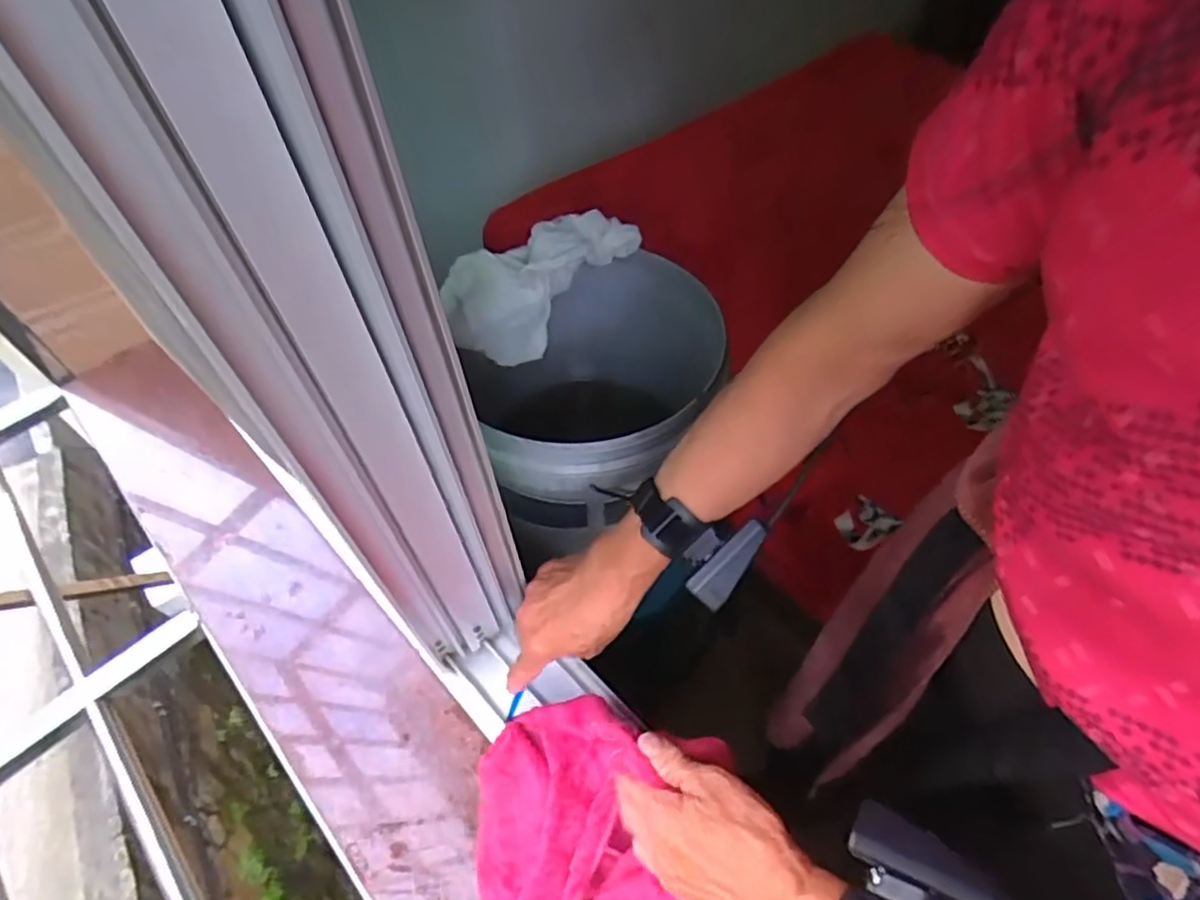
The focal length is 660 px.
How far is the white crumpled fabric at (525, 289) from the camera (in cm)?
71.5
